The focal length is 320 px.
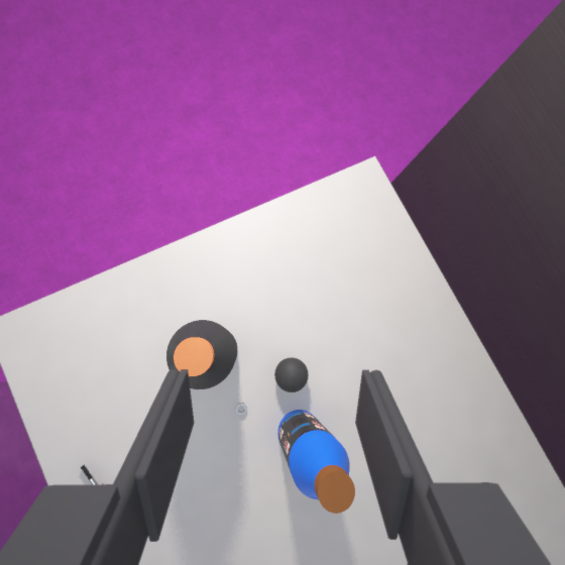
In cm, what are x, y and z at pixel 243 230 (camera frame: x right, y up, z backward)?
(-5.5, 7.4, -45.6)

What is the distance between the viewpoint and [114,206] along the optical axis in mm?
1045

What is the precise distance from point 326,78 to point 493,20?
2.747 ft

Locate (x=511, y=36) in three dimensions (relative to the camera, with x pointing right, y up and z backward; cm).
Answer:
(98.4, 105.8, -138.6)

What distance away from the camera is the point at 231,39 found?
3.976ft

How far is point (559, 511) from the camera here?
0.439m

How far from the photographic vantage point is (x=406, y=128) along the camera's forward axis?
1.236 meters

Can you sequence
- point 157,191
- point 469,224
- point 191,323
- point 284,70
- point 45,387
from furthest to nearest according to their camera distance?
point 284,70, point 157,191, point 469,224, point 45,387, point 191,323

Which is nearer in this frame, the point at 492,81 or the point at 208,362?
the point at 208,362

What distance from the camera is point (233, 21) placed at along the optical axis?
4.027 ft

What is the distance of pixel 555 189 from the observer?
1.455 ft

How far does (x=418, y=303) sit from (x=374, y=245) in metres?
0.104

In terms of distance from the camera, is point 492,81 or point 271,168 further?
point 271,168

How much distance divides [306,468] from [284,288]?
0.229 meters

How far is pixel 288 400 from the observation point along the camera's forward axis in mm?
422

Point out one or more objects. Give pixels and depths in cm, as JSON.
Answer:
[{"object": "nut", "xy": [239, 405], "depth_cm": 40.7}, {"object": "ball", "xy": [291, 374], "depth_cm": 38.7}, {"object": "bottle", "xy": [202, 353], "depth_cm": 25.4}, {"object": "bolt", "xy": [89, 475], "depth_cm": 37.1}]

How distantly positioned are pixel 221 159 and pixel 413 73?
0.858 m

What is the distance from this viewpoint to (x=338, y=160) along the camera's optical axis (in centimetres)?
117.5
